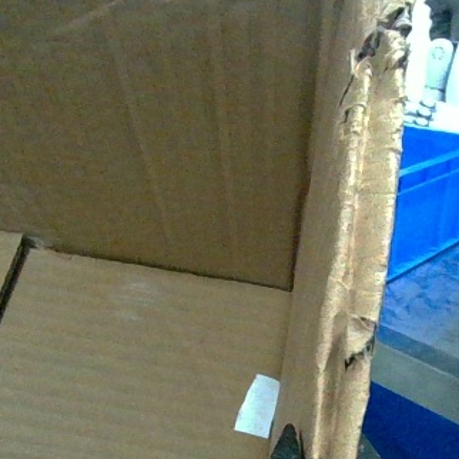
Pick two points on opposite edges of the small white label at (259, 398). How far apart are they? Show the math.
True span ≈ 3.0 cm
Edge pixels: (250, 434), (266, 376)
Apparent span = √((266 - 250)² + (434 - 376)²) = 60 px
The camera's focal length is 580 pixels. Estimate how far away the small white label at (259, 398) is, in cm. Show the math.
Distance from the camera = focal length × true span / apparent span = 580 × 3.0 / 60 = 29.0 cm
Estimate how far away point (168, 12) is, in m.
0.180
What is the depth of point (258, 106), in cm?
20.5
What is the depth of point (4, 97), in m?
0.225
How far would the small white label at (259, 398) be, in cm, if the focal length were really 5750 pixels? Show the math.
Distance from the camera = focal length × true span / apparent span = 5750 × 3.0 / 60 = 287.5 cm
